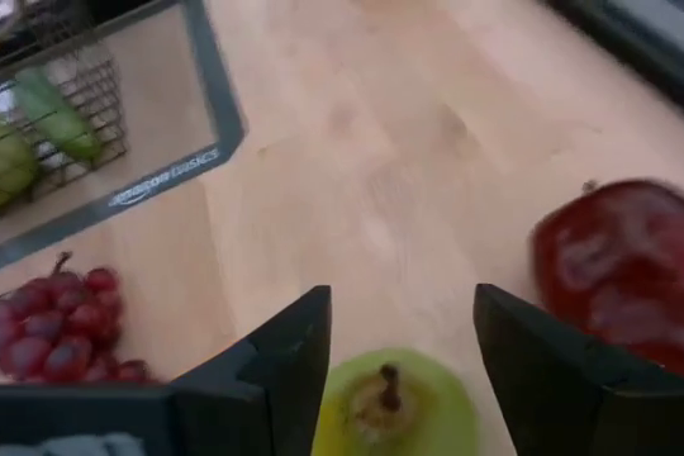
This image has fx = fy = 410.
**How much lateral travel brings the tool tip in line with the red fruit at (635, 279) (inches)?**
Close to 3.3 in right.

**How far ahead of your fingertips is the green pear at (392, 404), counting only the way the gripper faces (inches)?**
2.2 in along the approach axis.

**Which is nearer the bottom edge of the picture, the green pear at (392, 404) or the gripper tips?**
The green pear at (392, 404) is nearer the bottom of the picture than the gripper tips.

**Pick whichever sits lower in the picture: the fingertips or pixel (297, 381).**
Pixel (297, 381) is lower in the picture.

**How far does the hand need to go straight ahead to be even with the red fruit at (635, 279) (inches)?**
Still 1.2 in.

